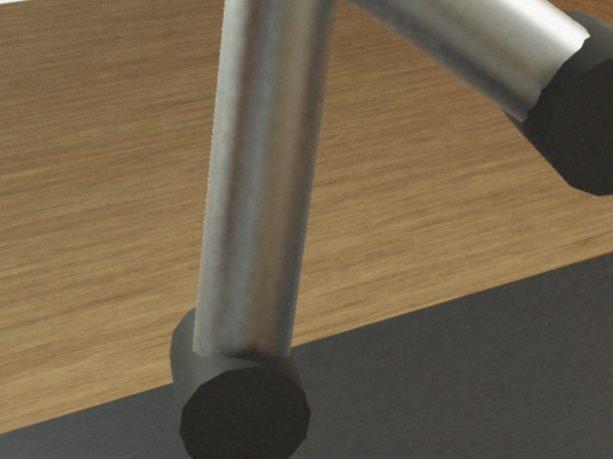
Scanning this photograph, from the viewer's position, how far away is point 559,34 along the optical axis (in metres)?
0.698

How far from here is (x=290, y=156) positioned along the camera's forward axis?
0.732 meters

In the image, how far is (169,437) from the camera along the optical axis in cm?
100.4

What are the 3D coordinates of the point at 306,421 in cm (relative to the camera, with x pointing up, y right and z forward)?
(-13.5, 0.0, 80.6)

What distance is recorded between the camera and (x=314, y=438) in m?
0.996

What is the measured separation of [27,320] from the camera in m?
2.698

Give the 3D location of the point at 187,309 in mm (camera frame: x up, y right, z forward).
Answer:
(-188, -282, 2721)

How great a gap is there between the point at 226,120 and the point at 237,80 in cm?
2.9

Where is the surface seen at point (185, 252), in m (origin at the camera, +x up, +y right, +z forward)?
(-0.058, -0.314, 2.980)

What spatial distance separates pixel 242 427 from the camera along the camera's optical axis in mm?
799

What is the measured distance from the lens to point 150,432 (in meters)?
1.011

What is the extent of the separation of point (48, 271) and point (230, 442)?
219.1cm

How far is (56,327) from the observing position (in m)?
2.666

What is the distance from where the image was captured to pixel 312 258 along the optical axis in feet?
9.614

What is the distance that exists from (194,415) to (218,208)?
0.146 m

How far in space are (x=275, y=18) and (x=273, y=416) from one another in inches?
10.99
